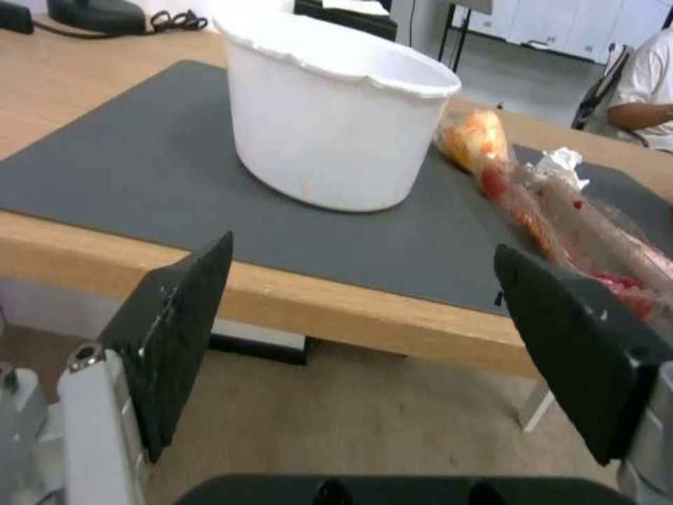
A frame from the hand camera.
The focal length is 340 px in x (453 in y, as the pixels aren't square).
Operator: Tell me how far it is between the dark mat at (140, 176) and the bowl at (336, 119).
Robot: 170 millimetres
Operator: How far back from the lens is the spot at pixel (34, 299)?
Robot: 1065 millimetres
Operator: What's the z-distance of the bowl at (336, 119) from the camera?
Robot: 260 millimetres
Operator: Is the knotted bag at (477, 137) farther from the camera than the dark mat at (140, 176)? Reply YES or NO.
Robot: YES
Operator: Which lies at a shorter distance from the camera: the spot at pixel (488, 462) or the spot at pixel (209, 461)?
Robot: The spot at pixel (209, 461)
